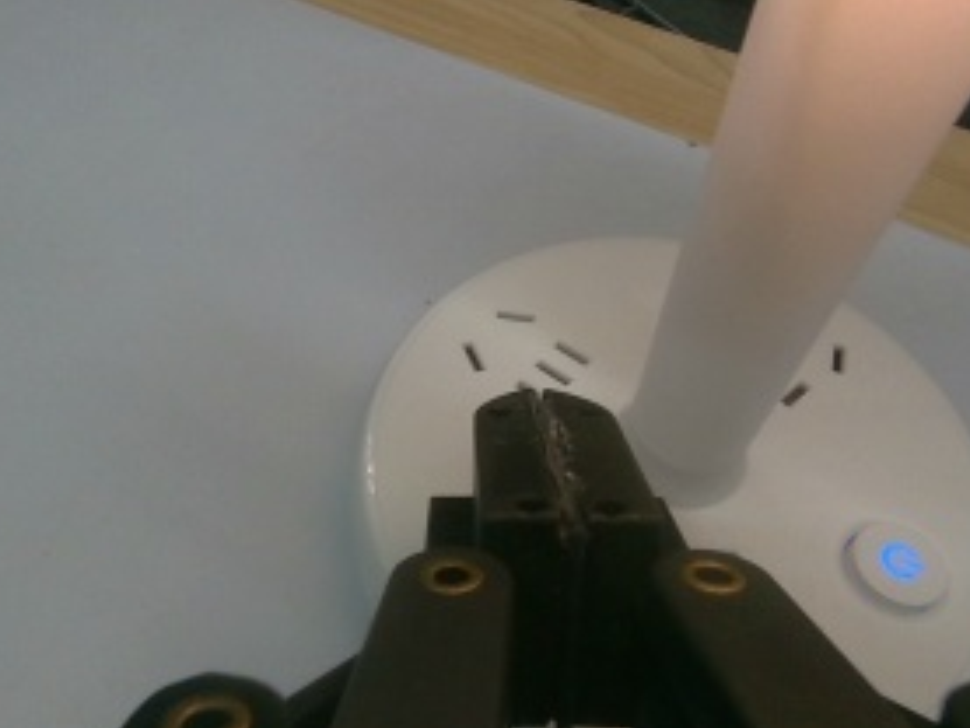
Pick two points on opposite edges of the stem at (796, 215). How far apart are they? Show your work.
Physical span ≈ 2.1 cm
Opposite edges: (708, 161), (866, 258)
Span in the image = √((866 - 708)² + (258 - 161)²) = 185 px
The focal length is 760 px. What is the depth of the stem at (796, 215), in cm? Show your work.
Distance from the camera = focal length × physical span / span in the image = 760 × 2.1 / 185 = 8.6 cm
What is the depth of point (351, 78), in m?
0.254
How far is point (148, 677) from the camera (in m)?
0.141
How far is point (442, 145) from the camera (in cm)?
23.5
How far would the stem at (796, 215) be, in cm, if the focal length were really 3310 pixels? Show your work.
Distance from the camera = focal length × physical span / span in the image = 3310 × 2.1 / 185 = 37.6 cm
